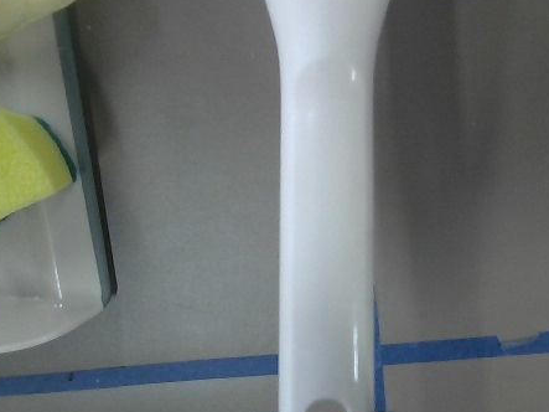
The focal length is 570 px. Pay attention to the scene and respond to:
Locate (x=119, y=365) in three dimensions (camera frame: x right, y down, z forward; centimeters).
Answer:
(-7.2, 7.4, 26.3)

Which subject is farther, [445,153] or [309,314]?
[445,153]

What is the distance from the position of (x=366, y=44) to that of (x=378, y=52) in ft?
0.268

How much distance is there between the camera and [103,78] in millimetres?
236

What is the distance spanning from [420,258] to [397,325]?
32 mm

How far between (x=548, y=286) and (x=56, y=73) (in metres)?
0.219

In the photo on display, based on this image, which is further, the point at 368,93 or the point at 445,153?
the point at 445,153

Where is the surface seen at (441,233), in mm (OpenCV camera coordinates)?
(69, 11, 233)

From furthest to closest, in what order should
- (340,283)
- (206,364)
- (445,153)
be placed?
1. (206,364)
2. (445,153)
3. (340,283)

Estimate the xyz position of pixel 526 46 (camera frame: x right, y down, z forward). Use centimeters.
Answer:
(9.4, -5.9, 21.5)

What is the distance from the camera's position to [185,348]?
25.7 centimetres

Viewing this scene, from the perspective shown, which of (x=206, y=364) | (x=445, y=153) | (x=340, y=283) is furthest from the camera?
(x=206, y=364)

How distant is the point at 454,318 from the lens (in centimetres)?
24.0

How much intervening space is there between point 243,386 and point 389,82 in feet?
0.481

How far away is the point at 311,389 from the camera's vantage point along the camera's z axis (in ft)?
0.450

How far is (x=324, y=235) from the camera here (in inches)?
5.48

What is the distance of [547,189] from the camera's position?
8.86 inches

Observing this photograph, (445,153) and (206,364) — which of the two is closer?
(445,153)

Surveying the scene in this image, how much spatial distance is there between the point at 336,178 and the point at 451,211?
0.108m

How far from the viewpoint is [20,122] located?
0.729 ft

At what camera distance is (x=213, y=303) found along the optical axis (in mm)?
251

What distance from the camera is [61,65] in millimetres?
237

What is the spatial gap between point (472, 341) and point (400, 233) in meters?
0.057
